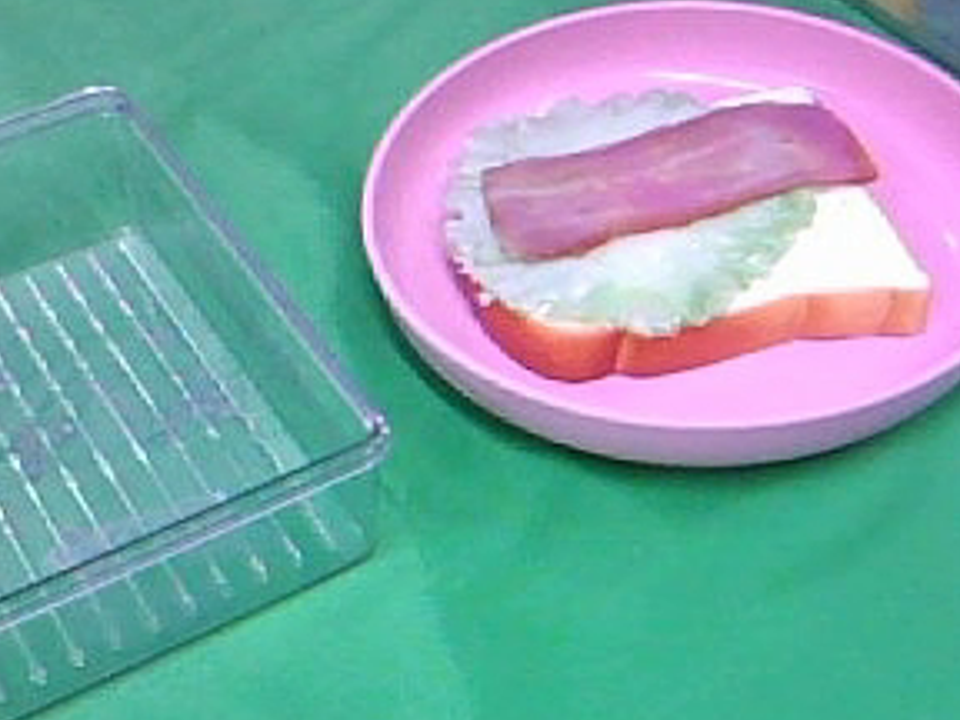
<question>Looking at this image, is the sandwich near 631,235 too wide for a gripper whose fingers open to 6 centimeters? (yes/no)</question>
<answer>Yes.</answer>
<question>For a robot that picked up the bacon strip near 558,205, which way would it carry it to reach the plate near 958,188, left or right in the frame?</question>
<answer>Right.</answer>
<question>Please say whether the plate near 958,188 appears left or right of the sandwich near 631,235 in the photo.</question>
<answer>Right.</answer>
